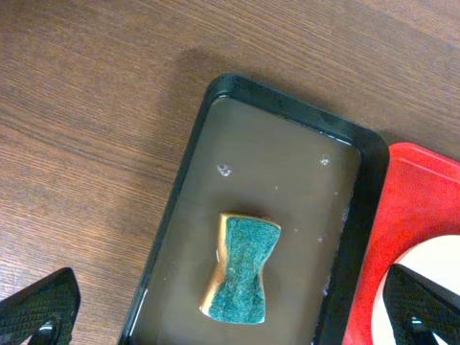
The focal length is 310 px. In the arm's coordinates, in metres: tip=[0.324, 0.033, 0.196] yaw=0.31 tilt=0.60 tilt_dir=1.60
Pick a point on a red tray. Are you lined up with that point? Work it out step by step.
Red tray: pixel (445, 199)
Where the gripper would land, going straight down: (192, 233)
Error right in the picture ~ 0.285 m
Error up in the picture ~ 0.036 m
Picture right, in the arm's axes = (cos(yaw), sin(yaw)) = (cos(0.31), sin(0.31)) = (0.952, 0.305)
Picture up, in the arm's axes = (-sin(yaw), cos(yaw)) = (-0.305, 0.952)
Move = error right * picture right + error up * picture up = 0.285 * (0.952, 0.305) + 0.036 * (-0.305, 0.952) = (0.260, 0.121) m
Target = tip + move = (0.324, 0.033) + (0.260, 0.121) = (0.584, 0.154) m
Length of the move = sqrt(0.260**2 + 0.121**2) = 0.287 m
Lined up (within 0.02 m)? 0.287 >= 0.02, so no
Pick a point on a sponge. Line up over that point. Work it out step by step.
Sponge: pixel (248, 234)
Where the gripper would land, going straight down: (192, 233)
Error right in the picture ~ 0.051 m
Error up in the picture ~ 0.001 m
Picture right, in the arm's axes = (cos(yaw), sin(yaw)) = (cos(0.31), sin(0.31)) = (0.952, 0.305)
Picture up, in the arm's axes = (-sin(yaw), cos(yaw)) = (-0.305, 0.952)
Move = error right * picture right + error up * picture up = 0.051 * (0.952, 0.305) + 0.001 * (-0.305, 0.952) = (0.048, 0.017) m
Target = tip + move = (0.324, 0.033) + (0.048, 0.017) = (0.372, 0.050) m
Length of the move = sqrt(0.048**2 + 0.017**2) = 0.051 m
Lined up already (within 0.02 m)? 0.051 >= 0.02, so no
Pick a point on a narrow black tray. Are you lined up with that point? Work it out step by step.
Narrow black tray: pixel (234, 86)
Where the gripper would land, going straight down: (192, 233)
Error right in the picture ~ 0.034 m
Error up in the picture ~ 0.140 m
Picture right, in the arm's axes = (cos(yaw), sin(yaw)) = (cos(0.31), sin(0.31)) = (0.952, 0.305)
Picture up, in the arm's axes = (-sin(yaw), cos(yaw)) = (-0.305, 0.952)
Move = error right * picture right + error up * picture up = 0.034 * (0.952, 0.305) + 0.140 * (-0.305, 0.952) = (-0.010, 0.144) m
Target = tip + move = (0.324, 0.033) + (-0.010, 0.144) = (0.314, 0.177) m
Length of the move = sqrt((-0.010)**2 + 0.144**2) = 0.144 m
Lined up (within 0.02 m)? 0.144 >= 0.02, so no
